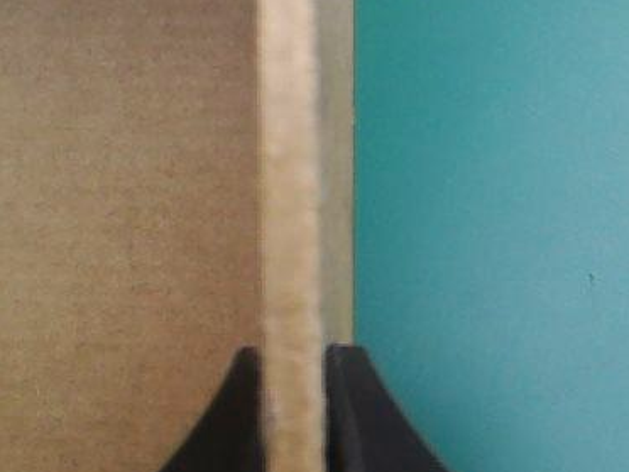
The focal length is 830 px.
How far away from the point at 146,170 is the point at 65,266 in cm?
2.7

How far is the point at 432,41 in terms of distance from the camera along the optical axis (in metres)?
0.500

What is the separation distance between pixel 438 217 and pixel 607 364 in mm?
112

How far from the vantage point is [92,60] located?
0.558ft

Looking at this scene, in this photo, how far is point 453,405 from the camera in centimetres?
41.7

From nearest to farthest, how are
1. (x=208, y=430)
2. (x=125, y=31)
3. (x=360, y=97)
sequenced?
(x=208, y=430)
(x=125, y=31)
(x=360, y=97)

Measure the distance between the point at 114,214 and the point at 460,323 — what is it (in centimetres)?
28.6

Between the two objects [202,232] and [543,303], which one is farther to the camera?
[543,303]

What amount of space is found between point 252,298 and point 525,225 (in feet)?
0.970

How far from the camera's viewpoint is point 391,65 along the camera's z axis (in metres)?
0.500

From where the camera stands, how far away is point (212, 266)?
17.4 centimetres

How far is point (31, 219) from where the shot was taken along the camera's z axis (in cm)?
17.6

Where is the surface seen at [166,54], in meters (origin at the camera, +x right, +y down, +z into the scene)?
(-0.030, -0.037, 0.169)

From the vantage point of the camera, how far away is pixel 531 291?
0.429 meters

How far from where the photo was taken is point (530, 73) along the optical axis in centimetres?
47.7

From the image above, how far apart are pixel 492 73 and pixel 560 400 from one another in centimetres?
18.8

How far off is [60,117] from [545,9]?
1.265 ft

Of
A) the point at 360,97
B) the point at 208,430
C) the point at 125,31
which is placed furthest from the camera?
the point at 360,97

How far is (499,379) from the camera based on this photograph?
0.416 m

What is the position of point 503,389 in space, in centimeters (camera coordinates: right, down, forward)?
(9.1, 7.4, 41.4)

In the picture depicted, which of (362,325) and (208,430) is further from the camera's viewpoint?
(362,325)

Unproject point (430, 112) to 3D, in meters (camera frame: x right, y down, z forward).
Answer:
(0.067, -0.072, 0.482)
